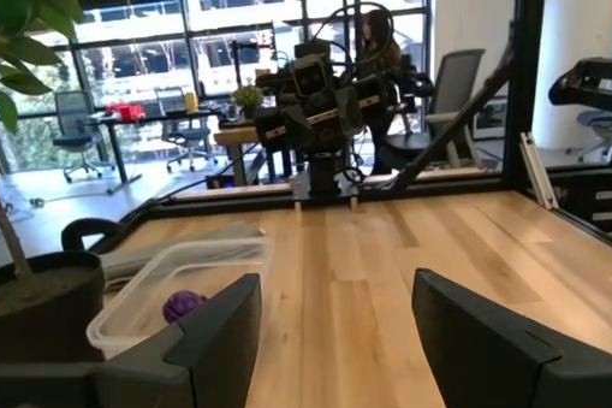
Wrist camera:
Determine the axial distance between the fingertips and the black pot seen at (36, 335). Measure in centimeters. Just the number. 16.0
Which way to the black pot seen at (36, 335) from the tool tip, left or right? left
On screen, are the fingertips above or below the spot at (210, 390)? above
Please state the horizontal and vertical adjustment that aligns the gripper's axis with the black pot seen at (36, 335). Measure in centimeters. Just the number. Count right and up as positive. (-21.9, -13.5)
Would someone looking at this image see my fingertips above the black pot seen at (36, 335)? yes
